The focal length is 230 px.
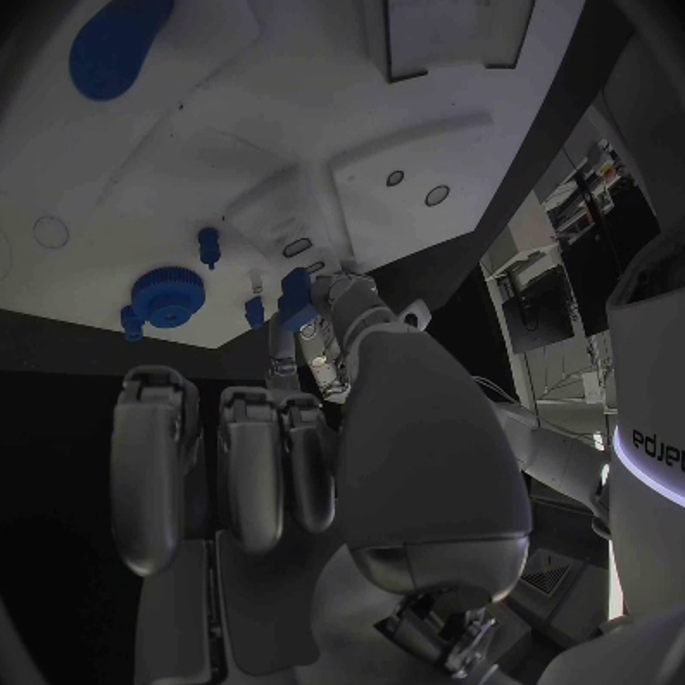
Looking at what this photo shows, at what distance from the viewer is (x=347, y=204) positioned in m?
0.154

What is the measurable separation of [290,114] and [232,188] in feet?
0.159

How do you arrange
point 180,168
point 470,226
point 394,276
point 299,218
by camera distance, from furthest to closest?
point 394,276 > point 470,226 > point 299,218 > point 180,168

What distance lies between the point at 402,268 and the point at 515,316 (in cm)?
171.8

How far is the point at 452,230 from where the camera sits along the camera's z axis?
0.799ft

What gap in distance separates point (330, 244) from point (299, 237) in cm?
3.4

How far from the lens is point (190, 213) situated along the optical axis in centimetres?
11.4

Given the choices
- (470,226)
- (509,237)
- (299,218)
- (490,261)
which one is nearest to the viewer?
(299,218)

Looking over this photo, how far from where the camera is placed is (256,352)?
42.1cm

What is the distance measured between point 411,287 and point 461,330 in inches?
47.87

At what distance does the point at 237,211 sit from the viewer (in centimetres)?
12.5

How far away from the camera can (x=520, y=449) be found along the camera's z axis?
400 mm

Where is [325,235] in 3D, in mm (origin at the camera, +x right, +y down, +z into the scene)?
(-13, -69, 179)

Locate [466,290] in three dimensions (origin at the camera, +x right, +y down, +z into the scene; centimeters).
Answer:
(82.5, -28.6, 141.1)

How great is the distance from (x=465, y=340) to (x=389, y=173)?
1484 mm

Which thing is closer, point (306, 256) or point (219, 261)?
point (219, 261)

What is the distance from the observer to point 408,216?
0.193 meters

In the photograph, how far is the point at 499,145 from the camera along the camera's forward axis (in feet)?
0.433

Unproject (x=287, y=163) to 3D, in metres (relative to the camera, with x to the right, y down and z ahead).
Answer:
(-0.030, -0.083, 0.116)

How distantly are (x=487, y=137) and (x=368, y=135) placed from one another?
0.087 m

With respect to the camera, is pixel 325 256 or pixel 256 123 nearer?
pixel 256 123

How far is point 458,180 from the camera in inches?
6.29

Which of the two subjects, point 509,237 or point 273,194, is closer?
point 273,194
